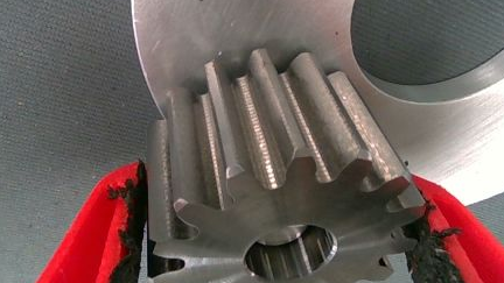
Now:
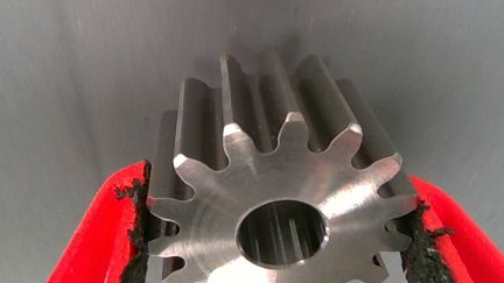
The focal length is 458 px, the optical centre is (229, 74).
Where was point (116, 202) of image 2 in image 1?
on the gripper
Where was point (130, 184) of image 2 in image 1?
on the gripper
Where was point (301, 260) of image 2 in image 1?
moved
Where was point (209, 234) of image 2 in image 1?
moved
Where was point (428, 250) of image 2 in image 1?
on the gripper
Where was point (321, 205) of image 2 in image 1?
moved
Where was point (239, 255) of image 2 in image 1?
moved
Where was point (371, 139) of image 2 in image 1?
on the gripper
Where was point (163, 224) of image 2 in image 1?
on the gripper
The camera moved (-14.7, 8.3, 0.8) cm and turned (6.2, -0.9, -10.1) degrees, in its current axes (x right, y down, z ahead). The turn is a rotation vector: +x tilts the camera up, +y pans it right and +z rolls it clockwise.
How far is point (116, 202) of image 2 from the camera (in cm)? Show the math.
Match in image 1: it moves with the camera, so can't triangulate
Estimated depth ≈ 7.8 cm
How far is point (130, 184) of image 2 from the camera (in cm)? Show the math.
Match in image 1: it moves with the camera, so can't triangulate
Estimated depth ≈ 8.2 cm
